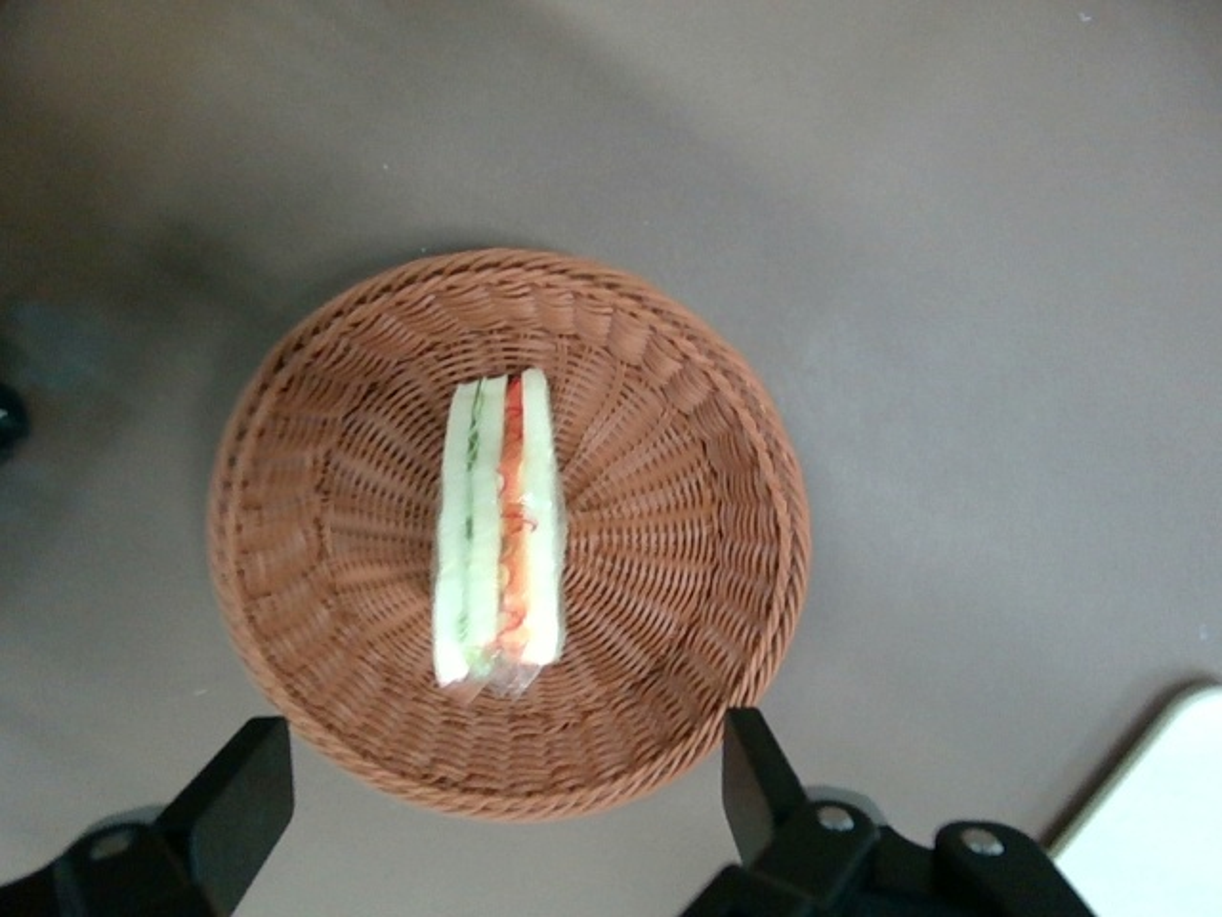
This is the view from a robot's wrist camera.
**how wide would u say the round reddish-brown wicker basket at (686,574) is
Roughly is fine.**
29 cm

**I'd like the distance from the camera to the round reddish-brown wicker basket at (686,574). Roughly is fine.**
41 cm

